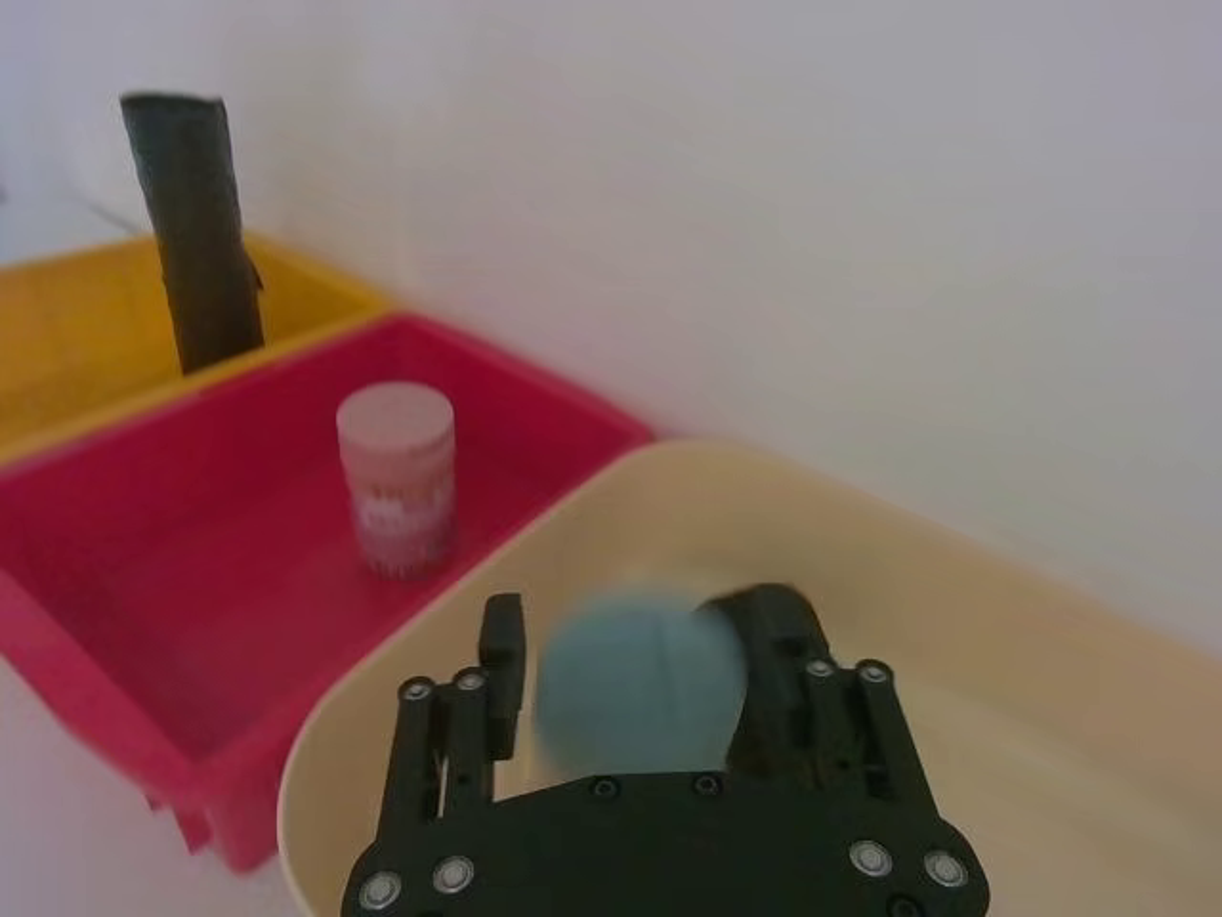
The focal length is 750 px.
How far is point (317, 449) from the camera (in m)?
0.40
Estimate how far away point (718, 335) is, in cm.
34.2
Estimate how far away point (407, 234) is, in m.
0.43
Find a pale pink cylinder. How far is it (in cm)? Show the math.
Pixel: (396, 425)
Edge pixels: (395, 383), (395, 575)
Apparent size = 575 − 383 = 192 px
Physical size ≈ 8.8 cm
Depth = focal length × physical size ÷ apparent size = 750 × 8.8 ÷ 192 = 34.4 cm
